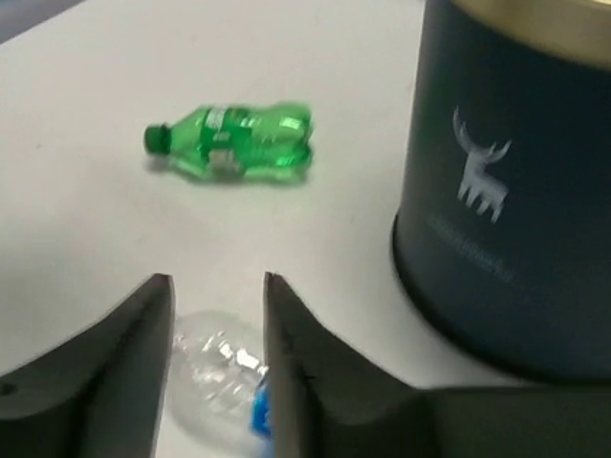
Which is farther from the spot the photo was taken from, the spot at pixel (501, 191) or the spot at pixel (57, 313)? spot at pixel (57, 313)
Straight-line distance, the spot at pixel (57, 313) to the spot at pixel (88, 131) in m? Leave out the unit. 0.239
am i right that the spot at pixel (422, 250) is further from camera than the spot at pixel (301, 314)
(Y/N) Y
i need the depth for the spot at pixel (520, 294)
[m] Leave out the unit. 0.351
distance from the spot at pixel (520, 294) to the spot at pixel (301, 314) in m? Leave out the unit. 0.268
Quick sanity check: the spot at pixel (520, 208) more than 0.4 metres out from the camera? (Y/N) N
